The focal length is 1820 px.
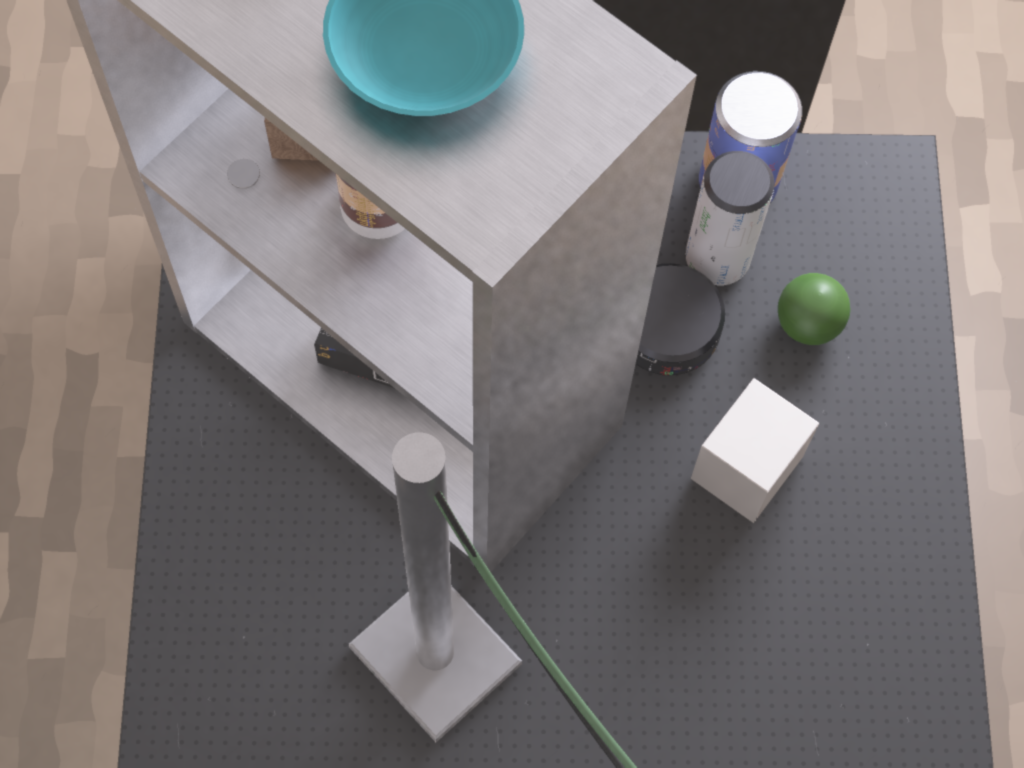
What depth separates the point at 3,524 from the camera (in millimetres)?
2314

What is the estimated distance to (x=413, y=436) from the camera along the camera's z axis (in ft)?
3.116

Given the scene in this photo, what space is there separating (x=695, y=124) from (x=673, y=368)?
861mm

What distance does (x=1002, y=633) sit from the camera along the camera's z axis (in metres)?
2.285

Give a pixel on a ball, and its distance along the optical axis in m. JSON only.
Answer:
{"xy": [813, 309], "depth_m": 1.404}

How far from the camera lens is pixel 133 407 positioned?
2.377 metres

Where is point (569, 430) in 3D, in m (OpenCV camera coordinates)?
(0.040, 0.032, 1.270)

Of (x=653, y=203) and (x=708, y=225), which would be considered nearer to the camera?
(x=653, y=203)

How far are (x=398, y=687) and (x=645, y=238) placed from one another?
0.424 metres

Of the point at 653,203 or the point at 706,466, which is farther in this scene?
the point at 706,466

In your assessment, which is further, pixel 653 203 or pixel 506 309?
pixel 653 203

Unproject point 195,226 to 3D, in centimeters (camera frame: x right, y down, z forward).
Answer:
(-23.0, -11.4, 132.2)

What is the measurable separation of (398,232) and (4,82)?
154.7 centimetres

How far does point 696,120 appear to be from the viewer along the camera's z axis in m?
2.213

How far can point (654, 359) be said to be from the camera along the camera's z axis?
141.2 centimetres

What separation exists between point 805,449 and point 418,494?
0.511 meters

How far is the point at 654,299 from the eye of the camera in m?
1.426

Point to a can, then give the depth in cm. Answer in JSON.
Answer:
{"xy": [729, 216], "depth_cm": 135.5}

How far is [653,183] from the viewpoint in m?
1.017
